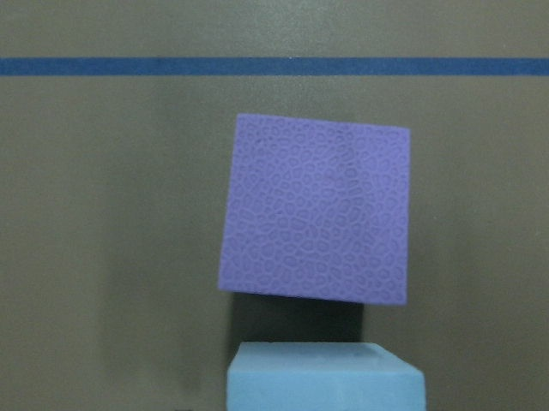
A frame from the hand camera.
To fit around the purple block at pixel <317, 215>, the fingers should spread 2.4 in.
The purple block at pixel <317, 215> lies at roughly 5.2 in from the camera.
